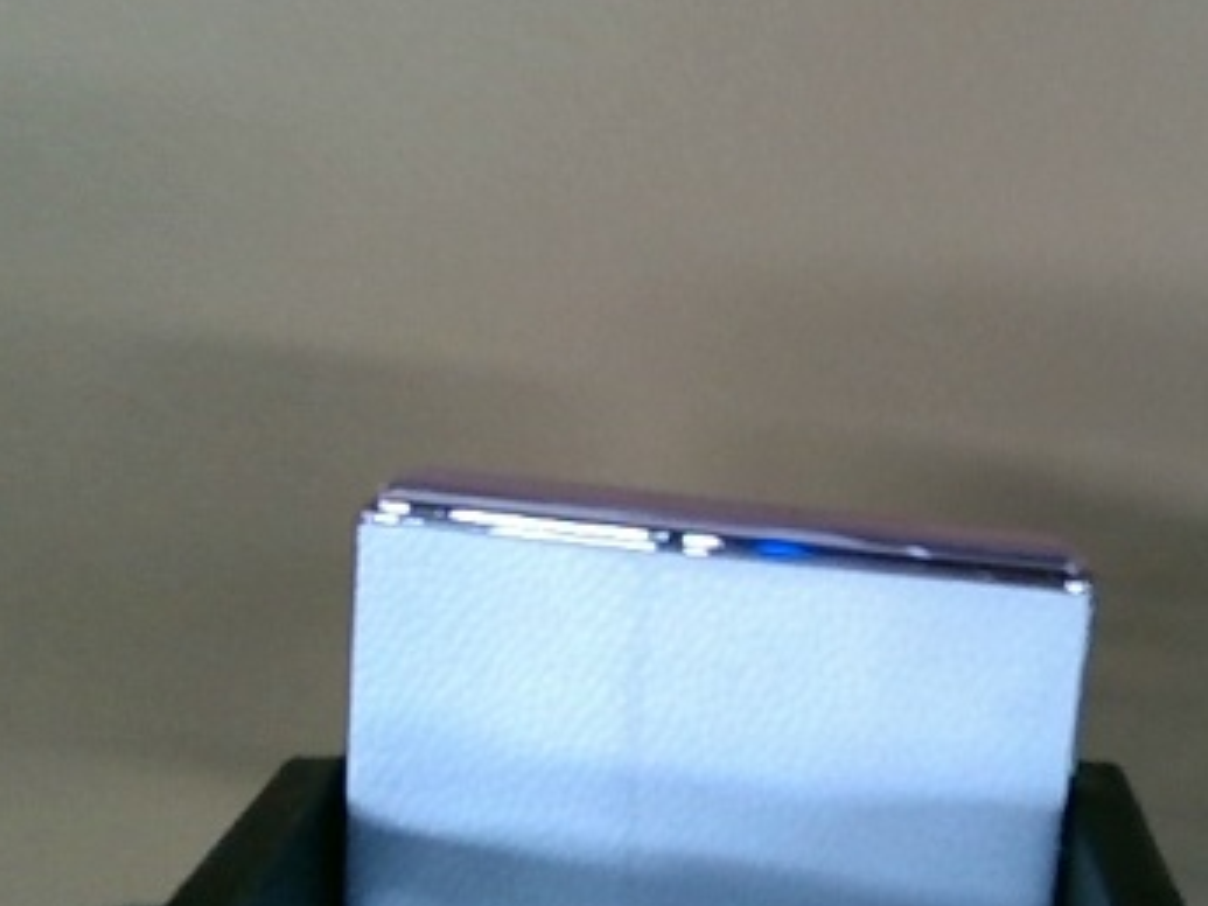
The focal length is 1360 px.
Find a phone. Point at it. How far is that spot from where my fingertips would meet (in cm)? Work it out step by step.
Where the fingertips would meet: at (714, 813), depth ≈ 16.4 cm
Phone: at (712, 771), depth ≈ 13.8 cm
Ahead = object depth − fingertip depth = 13.8 − 16.4 = -2.6 cm
Right of the fingertips ≈ 0.2 cm
Down from the fingertips ≈ -1.4 cm
Total distance = √(ahead² + right² + down²) = √((-2.6)² + 0.2² + (-1.4)²) = 3.0 cm
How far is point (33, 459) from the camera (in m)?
0.266
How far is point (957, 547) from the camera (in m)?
0.139
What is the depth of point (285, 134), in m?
0.256
